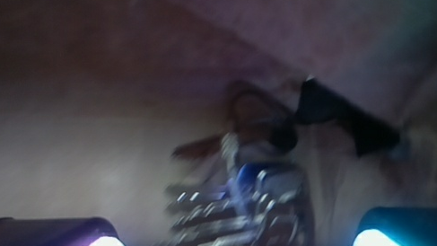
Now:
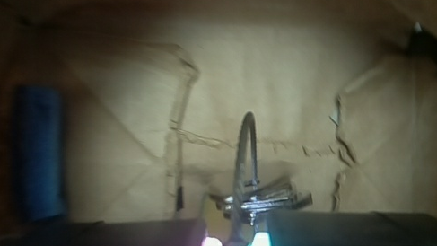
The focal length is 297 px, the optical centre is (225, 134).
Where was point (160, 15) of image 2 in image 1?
out of view
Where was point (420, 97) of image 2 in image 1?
[330, 194]
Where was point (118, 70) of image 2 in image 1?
out of view
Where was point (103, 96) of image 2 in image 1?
out of view
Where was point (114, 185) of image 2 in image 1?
out of view
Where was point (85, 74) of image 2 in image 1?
out of view
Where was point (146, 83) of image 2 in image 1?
out of view
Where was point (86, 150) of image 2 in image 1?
out of view
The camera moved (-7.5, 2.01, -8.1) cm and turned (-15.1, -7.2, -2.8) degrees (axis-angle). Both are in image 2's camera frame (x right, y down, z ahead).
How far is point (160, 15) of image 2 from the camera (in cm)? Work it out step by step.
Same point in image 1: out of view, so can't triangulate
Estimated depth ≈ 17.2 cm
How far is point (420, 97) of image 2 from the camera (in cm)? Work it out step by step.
Same point in image 1: (330, 194)
Lens distortion: too large to triangulate
Estimated depth ≈ 18.7 cm
